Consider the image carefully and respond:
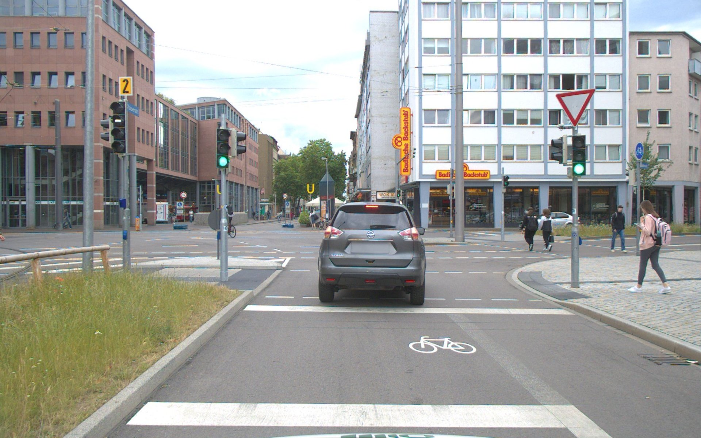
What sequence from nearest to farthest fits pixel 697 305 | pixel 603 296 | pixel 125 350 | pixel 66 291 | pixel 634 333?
pixel 125 350 → pixel 66 291 → pixel 634 333 → pixel 697 305 → pixel 603 296

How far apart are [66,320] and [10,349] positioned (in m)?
0.80

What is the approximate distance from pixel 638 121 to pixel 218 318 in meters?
54.5

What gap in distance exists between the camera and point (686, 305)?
30.9ft

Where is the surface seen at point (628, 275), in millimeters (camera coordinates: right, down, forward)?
(6591, 1378, 14248)

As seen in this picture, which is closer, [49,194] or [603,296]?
[603,296]

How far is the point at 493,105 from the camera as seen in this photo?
49045mm

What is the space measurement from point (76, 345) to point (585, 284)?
1058 cm

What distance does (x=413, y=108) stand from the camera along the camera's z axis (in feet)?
165

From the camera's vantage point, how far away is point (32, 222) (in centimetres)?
4971

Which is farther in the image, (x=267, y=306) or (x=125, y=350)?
(x=267, y=306)

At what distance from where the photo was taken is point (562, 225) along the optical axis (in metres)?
36.1

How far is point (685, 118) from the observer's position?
50451 millimetres

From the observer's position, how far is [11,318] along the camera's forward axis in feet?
18.3

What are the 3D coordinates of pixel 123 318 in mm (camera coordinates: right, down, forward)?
(-2467, 1044, 6242)

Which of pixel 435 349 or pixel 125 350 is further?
pixel 435 349

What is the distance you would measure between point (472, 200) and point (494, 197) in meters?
10.2

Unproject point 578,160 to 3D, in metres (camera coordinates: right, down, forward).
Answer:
(18.56, -4.38, 49.25)

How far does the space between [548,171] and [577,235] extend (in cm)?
1840

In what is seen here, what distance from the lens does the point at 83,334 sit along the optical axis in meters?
5.43

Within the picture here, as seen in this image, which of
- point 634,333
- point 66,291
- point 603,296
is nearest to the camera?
point 66,291

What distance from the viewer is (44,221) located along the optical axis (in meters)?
54.2

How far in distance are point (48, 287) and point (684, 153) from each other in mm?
54223
